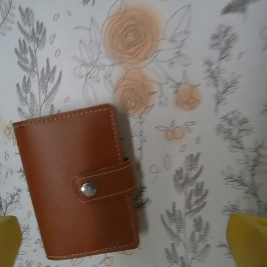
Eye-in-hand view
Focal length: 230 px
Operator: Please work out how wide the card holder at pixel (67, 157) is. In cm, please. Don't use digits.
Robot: Eight centimetres
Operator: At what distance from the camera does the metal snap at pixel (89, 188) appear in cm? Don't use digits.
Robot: Fifteen centimetres
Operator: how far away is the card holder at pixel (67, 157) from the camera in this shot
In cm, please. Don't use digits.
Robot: Fifteen centimetres
